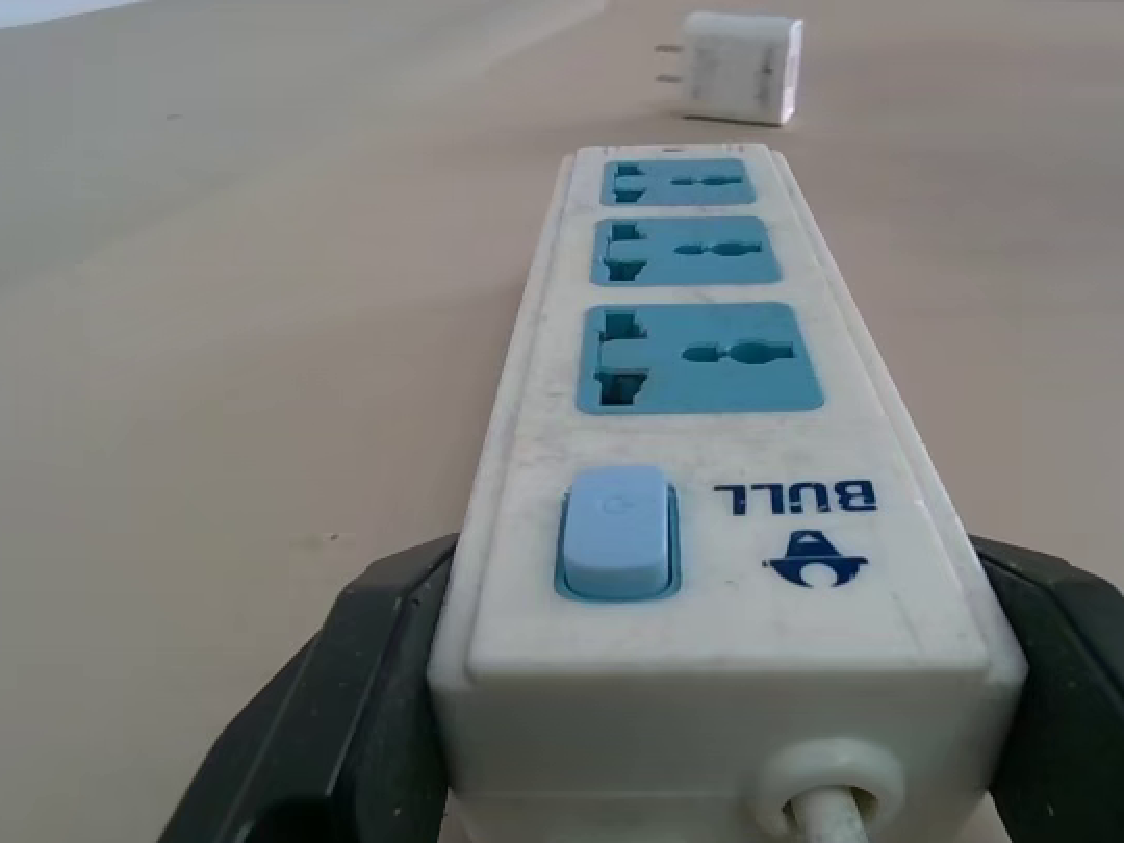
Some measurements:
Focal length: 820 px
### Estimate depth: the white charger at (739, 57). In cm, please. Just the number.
31.0

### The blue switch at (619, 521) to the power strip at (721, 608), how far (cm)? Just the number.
1.4

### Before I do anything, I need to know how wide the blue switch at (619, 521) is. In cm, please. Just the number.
1.1

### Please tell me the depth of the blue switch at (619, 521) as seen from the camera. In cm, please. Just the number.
8.3

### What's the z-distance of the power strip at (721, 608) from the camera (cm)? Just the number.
7.8

